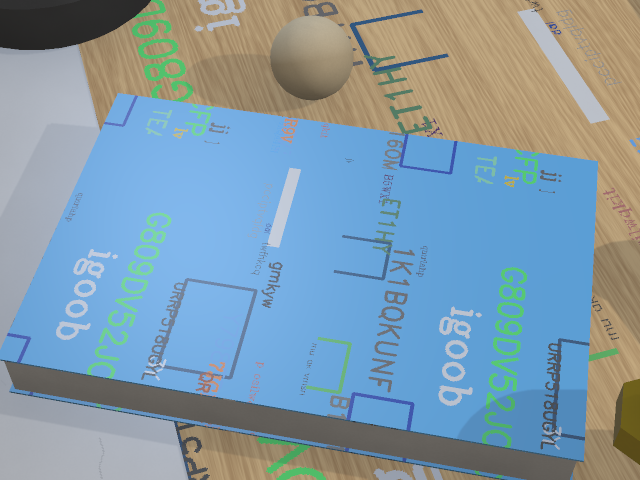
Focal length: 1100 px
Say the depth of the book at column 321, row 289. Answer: 0.463 m
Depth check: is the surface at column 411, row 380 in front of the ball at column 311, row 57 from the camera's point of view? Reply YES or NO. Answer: YES
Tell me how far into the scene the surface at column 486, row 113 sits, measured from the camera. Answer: 0.569 m
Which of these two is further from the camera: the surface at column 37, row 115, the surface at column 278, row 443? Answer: the surface at column 37, row 115
